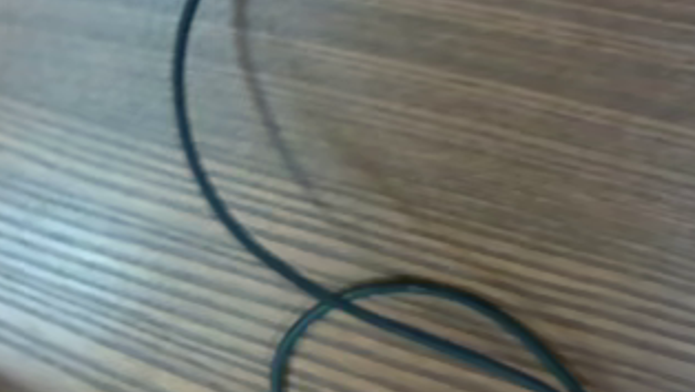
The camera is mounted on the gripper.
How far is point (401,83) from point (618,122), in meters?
0.061m
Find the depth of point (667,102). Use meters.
0.211m
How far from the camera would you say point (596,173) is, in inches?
8.7in
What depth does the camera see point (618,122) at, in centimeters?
21.5cm
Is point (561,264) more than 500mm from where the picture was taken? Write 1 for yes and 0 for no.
0
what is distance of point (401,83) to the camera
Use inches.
8.8in
